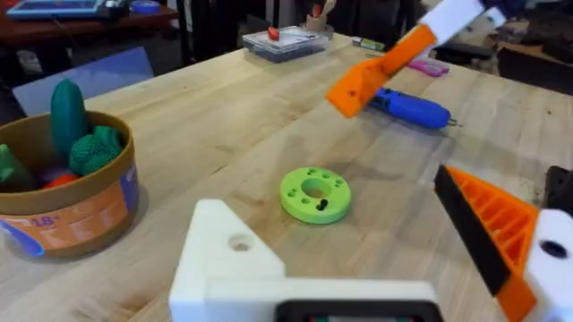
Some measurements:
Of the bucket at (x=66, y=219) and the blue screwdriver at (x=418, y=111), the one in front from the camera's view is the bucket.
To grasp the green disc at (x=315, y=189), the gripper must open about 8.6 cm.
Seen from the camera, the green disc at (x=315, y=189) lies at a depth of 42.6 cm.
